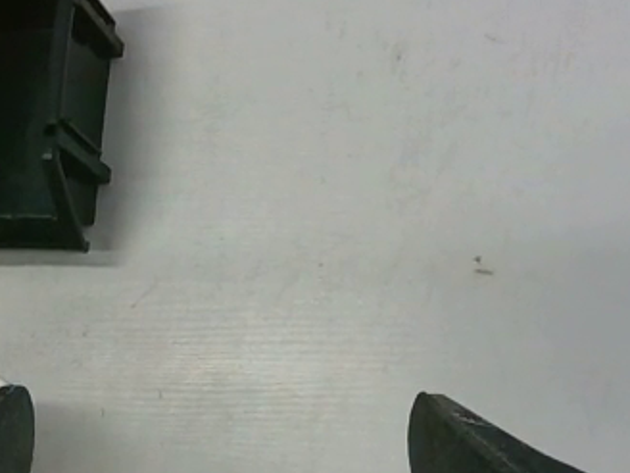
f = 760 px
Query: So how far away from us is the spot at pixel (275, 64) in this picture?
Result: 49cm.
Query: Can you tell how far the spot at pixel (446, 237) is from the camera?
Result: 44cm.
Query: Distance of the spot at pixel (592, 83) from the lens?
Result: 45cm.
